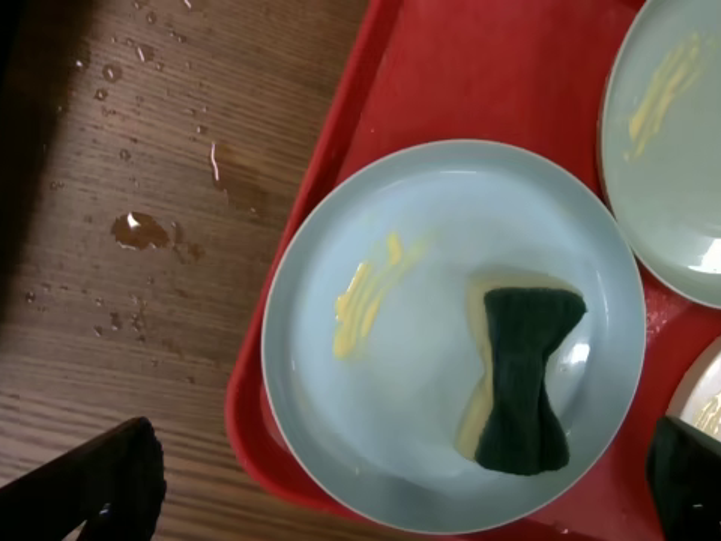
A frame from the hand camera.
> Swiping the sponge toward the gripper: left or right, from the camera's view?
Left
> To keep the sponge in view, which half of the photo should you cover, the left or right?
Left
